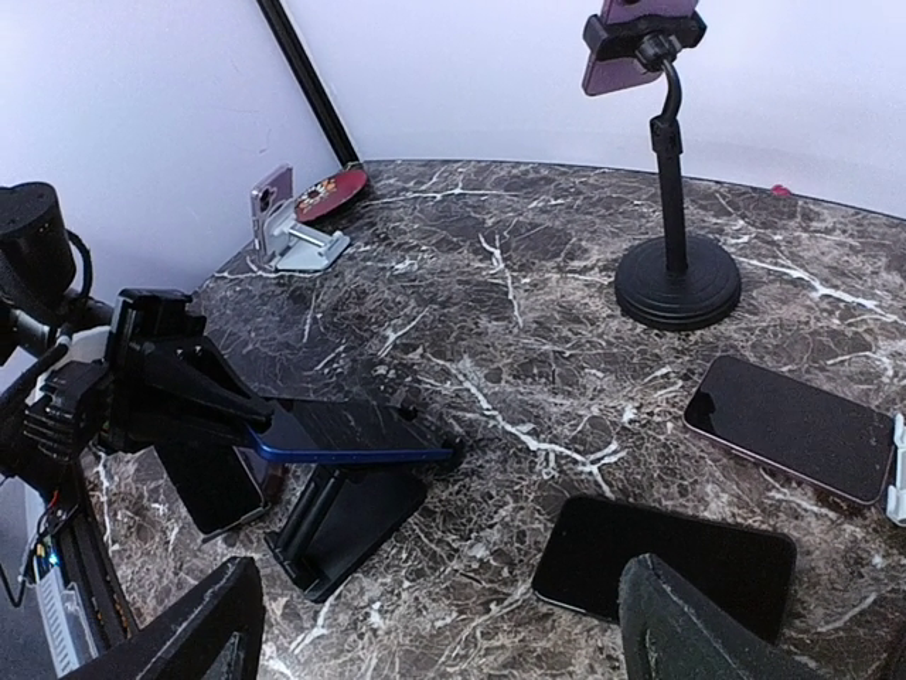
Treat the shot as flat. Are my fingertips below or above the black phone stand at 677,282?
The fingertips appear below the black phone stand at 677,282 in the shot.
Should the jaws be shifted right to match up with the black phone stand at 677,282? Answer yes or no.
yes
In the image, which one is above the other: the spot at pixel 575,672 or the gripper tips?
In the image, the gripper tips are above the spot at pixel 575,672.
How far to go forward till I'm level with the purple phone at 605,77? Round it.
29 cm from the fingertips.
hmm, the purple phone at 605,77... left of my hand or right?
Right, judging by the image.
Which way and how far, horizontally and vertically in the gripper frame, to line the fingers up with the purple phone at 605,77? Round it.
It's 12 cm right and 13 cm up in the gripper's frame.
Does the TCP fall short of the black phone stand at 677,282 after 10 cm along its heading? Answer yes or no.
yes
